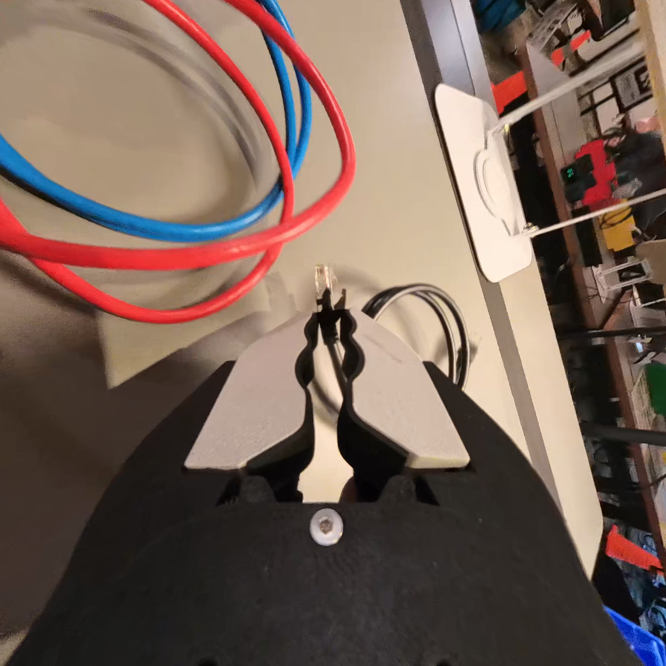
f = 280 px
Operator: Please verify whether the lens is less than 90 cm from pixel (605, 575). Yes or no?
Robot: No.
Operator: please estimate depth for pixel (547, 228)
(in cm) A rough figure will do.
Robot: Looks like 35 cm.
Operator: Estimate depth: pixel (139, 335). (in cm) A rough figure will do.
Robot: Close to 13 cm.
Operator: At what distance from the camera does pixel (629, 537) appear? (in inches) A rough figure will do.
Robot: Around 132 in.
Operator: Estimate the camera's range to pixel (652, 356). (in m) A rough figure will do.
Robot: The camera is 1.37 m from pixel (652, 356).
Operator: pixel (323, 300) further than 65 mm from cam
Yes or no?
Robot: Yes.
